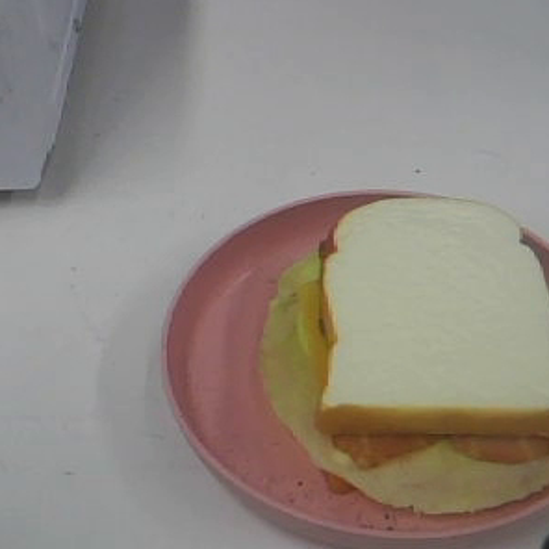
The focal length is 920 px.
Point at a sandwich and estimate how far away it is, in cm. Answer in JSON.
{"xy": [425, 373], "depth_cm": 38.5}
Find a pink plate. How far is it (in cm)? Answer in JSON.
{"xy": [229, 420], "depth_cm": 43.2}
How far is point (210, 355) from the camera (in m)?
0.46
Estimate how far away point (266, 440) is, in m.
0.42
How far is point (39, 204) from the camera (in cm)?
54.1
